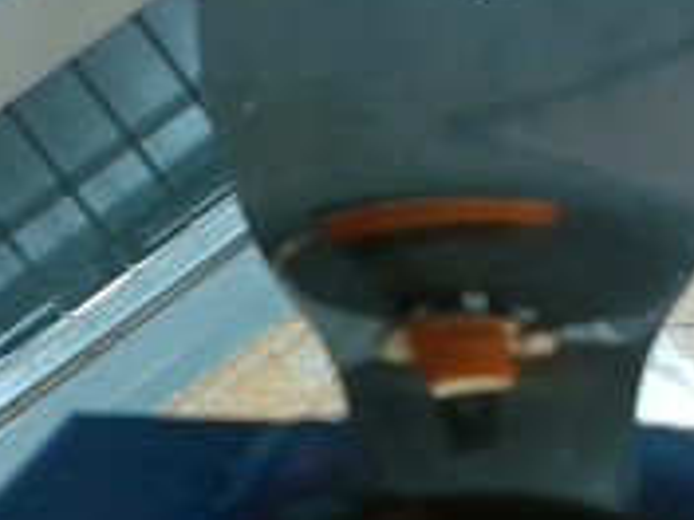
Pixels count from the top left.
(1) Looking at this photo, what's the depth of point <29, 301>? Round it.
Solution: 32cm or so.
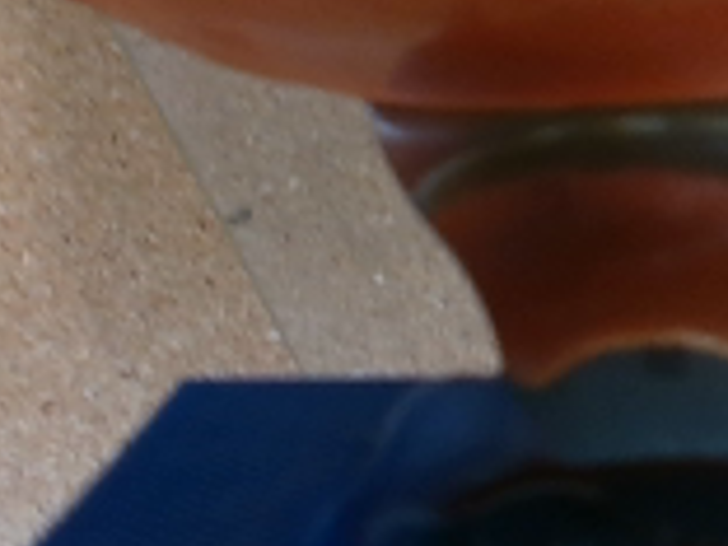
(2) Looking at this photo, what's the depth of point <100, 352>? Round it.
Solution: 37cm or so.
